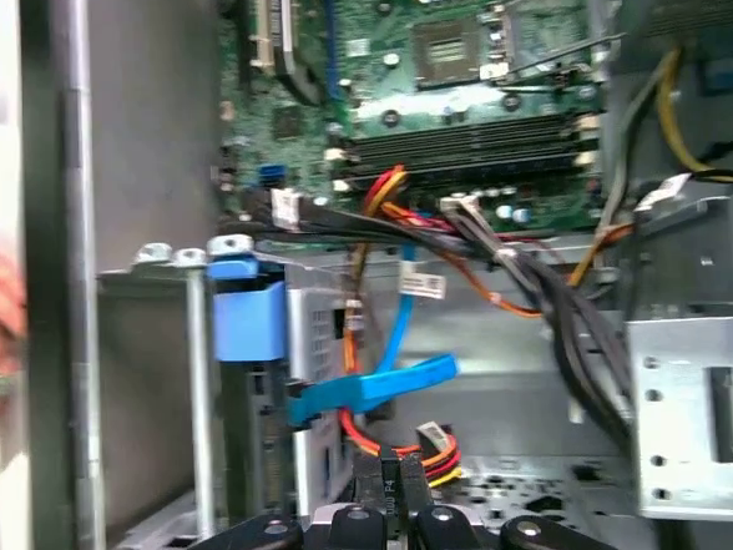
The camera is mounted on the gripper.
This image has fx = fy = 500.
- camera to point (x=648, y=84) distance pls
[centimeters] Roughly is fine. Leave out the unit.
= 28
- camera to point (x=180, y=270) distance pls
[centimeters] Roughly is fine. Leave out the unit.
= 20
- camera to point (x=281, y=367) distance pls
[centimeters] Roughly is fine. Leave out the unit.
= 19
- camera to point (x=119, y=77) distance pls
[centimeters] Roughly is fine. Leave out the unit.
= 25
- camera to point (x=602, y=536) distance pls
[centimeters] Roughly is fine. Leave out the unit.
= 21
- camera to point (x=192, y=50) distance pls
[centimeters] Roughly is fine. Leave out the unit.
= 32
